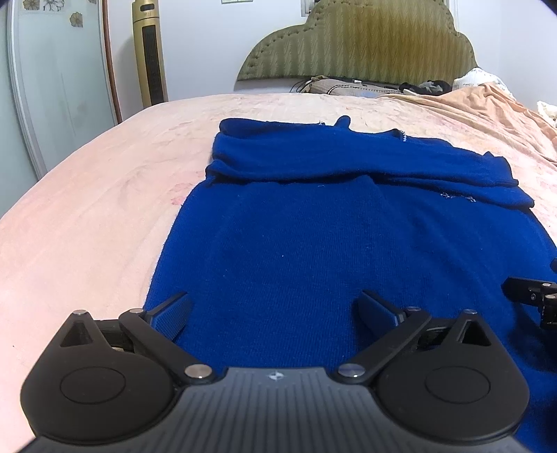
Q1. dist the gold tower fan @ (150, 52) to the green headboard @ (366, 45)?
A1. 120 cm

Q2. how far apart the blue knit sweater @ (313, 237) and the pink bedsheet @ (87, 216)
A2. 22 cm

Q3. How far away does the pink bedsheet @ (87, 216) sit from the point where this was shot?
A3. 21 cm

